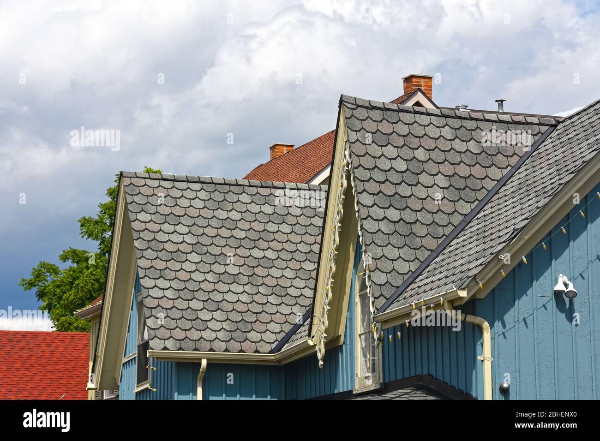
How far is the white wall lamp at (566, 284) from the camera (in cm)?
976.6
